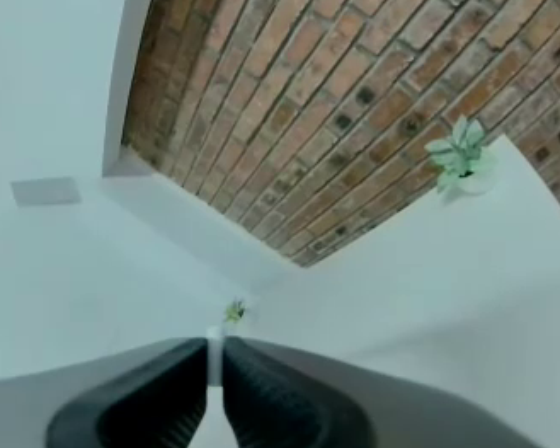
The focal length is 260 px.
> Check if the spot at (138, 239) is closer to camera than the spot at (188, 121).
No.
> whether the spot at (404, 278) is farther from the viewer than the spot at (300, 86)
No.
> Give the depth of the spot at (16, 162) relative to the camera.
Roughly 540 millimetres.
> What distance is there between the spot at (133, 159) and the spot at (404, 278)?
Roughly 869 millimetres.
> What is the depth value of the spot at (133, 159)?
Roughly 793 millimetres.
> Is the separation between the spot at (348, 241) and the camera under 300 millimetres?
No.
